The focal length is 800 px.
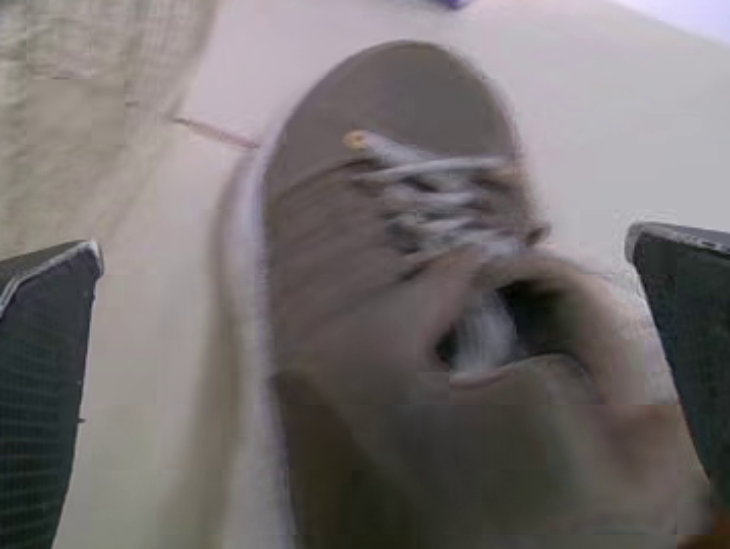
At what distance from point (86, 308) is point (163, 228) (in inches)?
6.79

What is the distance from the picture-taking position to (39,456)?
0.257 feet

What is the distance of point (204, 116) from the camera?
0.33m

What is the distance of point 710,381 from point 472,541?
4.3 centimetres

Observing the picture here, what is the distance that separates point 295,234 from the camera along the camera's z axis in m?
0.22

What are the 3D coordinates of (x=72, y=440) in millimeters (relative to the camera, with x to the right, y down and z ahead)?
(-34, 19, 90)

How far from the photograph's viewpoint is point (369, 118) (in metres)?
0.27

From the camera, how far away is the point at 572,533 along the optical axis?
11.0 cm

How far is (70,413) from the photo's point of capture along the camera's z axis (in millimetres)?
89

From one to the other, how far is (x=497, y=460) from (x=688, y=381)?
0.03 meters

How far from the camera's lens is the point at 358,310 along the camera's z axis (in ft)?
0.59

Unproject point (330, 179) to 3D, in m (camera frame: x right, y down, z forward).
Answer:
(-0.011, -0.029, 0.237)

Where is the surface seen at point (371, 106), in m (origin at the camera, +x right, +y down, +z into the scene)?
(0.002, -0.058, 0.273)

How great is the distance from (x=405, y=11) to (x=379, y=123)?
0.25 metres

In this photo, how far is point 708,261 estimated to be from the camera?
3.46 inches

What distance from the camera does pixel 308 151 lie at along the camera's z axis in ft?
0.82
